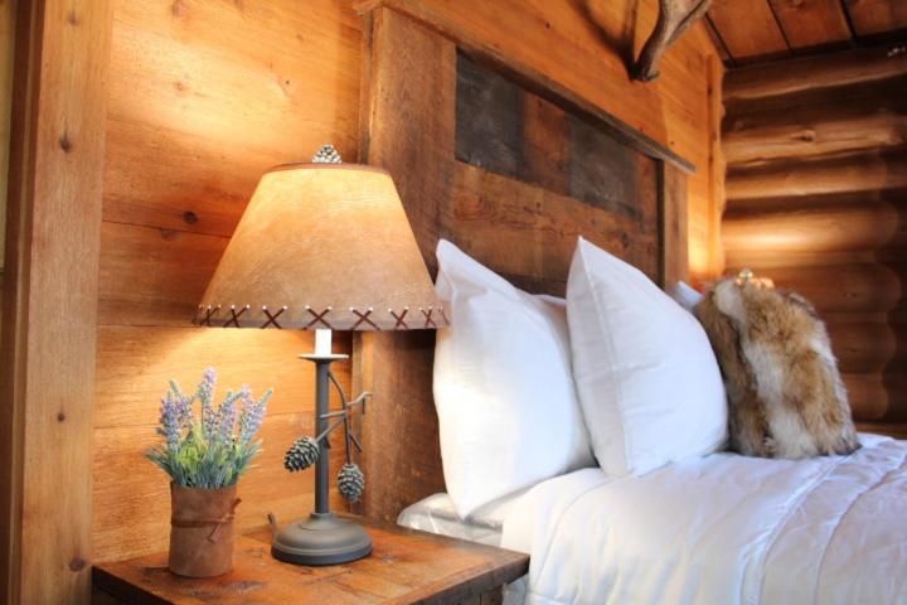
Quick one: depth of the bark planter seen at (202,531), in feet?
Roughly 5.9ft.
Need depth of the animal fur cushion seen at (776,373) from the camera. Answer in feet.
Roughly 8.0ft.
Is the flower arrangement seen at (208,435) in front of the white pillow seen at (503,386), as seen from the camera? Write 1 for yes and 0 for no.
1
What distance separates the spot at pixel (95,235) from the camera, in feet?
Roughly 6.1ft.
From where the camera sits, does the spot at pixel (372,207) lie nearer than the spot at pixel (544,126)? Write 1 for yes and 0 for no.
1
What's the as-the-crow-flies distance from the flower arrangement seen at (208,435) to the animal fur cushion seen at (776,373), in feet?
Roughly 4.0ft.
Distance of the table lamp seen at (324,289) from camera < 12ft? Write 1 for yes and 0 for no.
1
